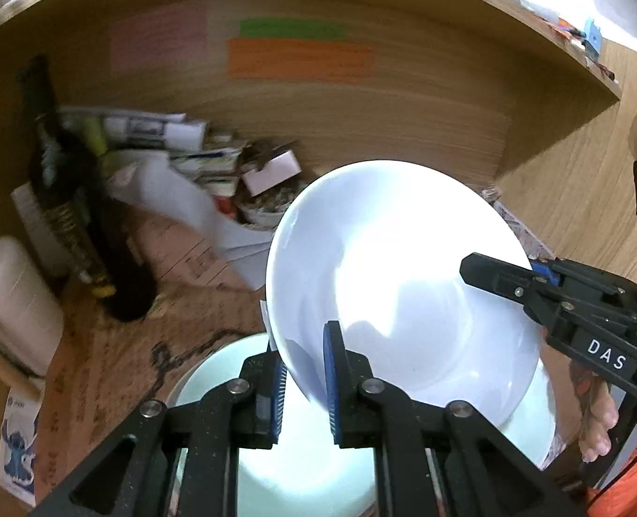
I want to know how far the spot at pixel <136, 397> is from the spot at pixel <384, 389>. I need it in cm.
23.7cm

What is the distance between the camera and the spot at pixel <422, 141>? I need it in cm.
44.7cm

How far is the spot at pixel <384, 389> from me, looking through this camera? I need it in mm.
73mm

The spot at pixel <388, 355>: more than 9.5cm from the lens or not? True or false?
true

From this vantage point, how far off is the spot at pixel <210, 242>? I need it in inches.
11.9in

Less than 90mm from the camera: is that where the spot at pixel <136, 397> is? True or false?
false

